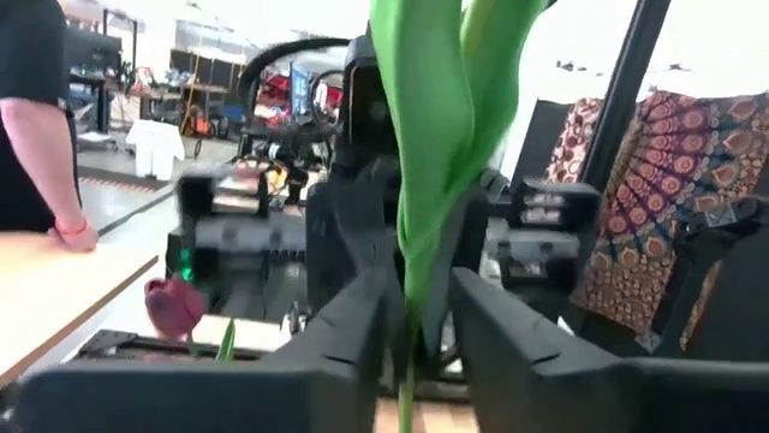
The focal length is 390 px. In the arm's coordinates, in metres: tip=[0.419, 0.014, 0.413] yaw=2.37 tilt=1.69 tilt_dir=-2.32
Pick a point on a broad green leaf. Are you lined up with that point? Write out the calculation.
Broad green leaf: at (428, 143)
Going straight down, the gripper lands at: (418, 307)
Error right in the picture ≈ -0.009 m, after correcting for the viewing angle (in raw pixels, the point is right of the landing spot)
Error up in the picture ≈ -0.020 m, after correcting for the viewing angle (in raw pixels, the point is above the landing spot)
Picture right, in the arm's axes = (cos(yaw), sin(yaw)) = (cos(2.37), sin(2.37)) = (-0.717, 0.697)
Picture up, in the arm's axes = (-sin(yaw), cos(yaw)) = (-0.697, -0.717)
Move = error right × picture right + error up × picture up = -0.009 × (-0.717, 0.697) + (-0.020) × (-0.697, -0.717) = (0.020, 0.008) m
New position = tip + move = (0.419, 0.014) + (0.020, 0.008) = (0.439, 0.022) m
Distance to move = √(0.020² + 0.008²) = 0.022 m
Lined up (within 0.02 m)? 0.022 ≥ 0.02, so no
